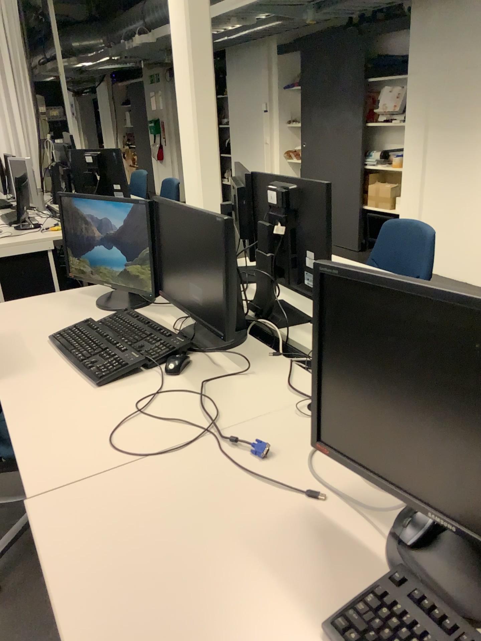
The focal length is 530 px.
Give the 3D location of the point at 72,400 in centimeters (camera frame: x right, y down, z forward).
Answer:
(-46, 24, 145)

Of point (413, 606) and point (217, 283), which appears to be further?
point (217, 283)

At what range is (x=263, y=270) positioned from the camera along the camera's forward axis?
6.48 ft

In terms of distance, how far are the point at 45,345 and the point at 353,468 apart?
1.16 metres

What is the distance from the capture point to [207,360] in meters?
1.64

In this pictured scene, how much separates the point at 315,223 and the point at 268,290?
0.45m

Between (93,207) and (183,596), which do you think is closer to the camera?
(183,596)

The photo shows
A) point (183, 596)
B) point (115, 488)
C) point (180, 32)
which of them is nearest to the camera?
point (183, 596)

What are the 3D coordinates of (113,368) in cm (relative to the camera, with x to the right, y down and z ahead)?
(-38, 16, 159)

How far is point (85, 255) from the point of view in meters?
2.24

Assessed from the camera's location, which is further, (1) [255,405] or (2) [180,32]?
(2) [180,32]

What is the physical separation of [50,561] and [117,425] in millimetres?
419

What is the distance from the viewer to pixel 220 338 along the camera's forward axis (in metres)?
1.70

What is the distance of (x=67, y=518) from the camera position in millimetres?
1017

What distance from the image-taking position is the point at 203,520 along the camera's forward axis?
3.28 ft

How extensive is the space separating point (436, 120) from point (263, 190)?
3.06 m

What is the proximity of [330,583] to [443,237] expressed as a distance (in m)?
4.21

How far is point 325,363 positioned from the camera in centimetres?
94

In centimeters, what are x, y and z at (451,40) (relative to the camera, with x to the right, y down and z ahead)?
(163, -210, 408)

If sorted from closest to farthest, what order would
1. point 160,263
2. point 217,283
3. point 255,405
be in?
point 255,405
point 217,283
point 160,263

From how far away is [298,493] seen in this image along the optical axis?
1.06m

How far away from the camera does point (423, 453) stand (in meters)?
0.81

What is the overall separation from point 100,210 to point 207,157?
63.2 inches
